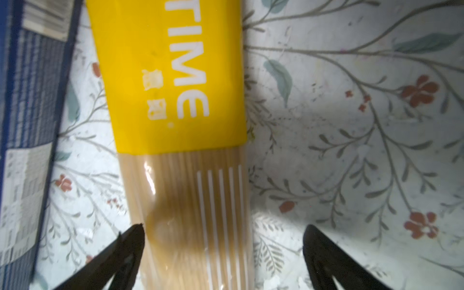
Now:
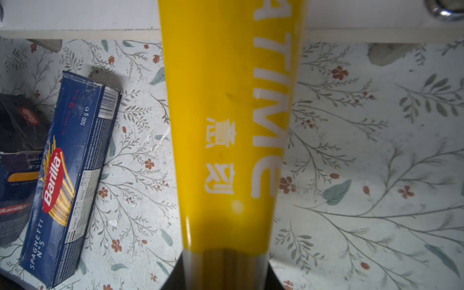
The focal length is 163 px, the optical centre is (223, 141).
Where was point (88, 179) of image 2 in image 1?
[23, 165]
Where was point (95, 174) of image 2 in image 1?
[40, 155]
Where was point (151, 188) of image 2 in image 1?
hidden
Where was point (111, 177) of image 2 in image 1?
[76, 159]
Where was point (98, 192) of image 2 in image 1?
[54, 182]
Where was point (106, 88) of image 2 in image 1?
out of view
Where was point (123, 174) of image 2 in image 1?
[99, 158]
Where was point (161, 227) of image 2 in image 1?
hidden
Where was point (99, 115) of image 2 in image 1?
[27, 23]
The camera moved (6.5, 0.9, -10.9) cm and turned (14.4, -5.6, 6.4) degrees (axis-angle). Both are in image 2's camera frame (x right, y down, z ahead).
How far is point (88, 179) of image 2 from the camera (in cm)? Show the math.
Same point in image 1: (23, 165)
Lens distortion: small
Without the rotation = (23, 165) rotated by (-14.4, 5.6, -6.4) degrees = (50, 226)
Parallax in y = 226 − 179 = 47 px
Pixels from centre = 226 − 141 = 85 px
Depth = (focal length × move down − pixels from centre × move ahead) ÷ parallax = (163 × 0.9 − 85 × (-10.9)) ÷ 47 = (146.7 − (-926.5)) ÷ 47 = 1073.2 ÷ 47 = 22.8 cm
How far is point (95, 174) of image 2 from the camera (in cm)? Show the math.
Same point in image 1: (40, 155)
Lens distortion: small
Without the rotation = (40, 155) rotated by (-14.4, 5.6, -6.4) degrees = (67, 214)
Parallax in y = 214 − 174 = 40 px
Pixels from centre = 214 − 141 = 73 px
Depth = (focal length × move down − pixels from centre × move ahead) ÷ parallax = (163 × 0.9 − 73 × (-10.9)) ÷ 40 = (146.7 − (-795.7)) ÷ 40 = 942.4 ÷ 40 = 23.6 cm
